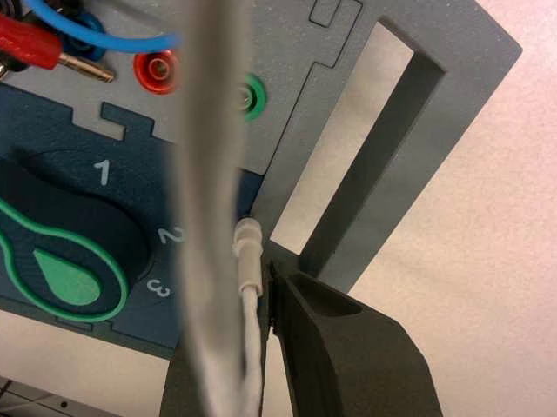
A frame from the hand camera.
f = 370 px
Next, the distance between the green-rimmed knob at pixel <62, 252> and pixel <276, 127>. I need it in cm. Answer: 7.9
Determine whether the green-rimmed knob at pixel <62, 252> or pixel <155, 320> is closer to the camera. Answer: green-rimmed knob at pixel <62, 252>
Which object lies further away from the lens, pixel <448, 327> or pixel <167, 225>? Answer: pixel <448, 327>
